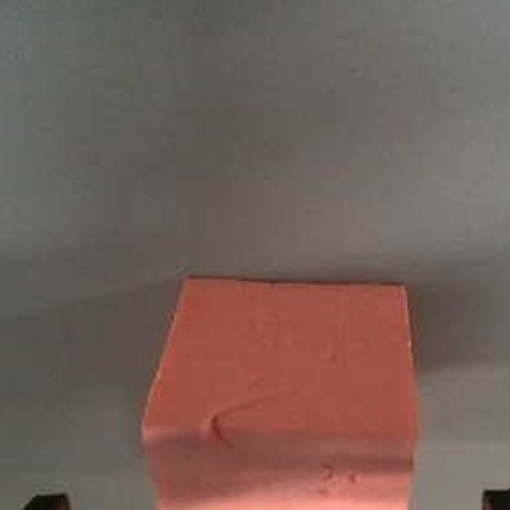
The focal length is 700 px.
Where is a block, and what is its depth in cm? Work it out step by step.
Location: (282, 424)
Edge pixels: (143, 432), (416, 441)
Size in the image = sqrt((416 - 143)^2 + (441 - 432)^2) = 273 px
True size ≈ 6.0 cm
Depth = focal length * true size / size in the image = 700 * 6.0 / 273 = 15.4 cm
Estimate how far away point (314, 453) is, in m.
0.155
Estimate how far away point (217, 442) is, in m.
0.155
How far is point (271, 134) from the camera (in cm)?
18.2
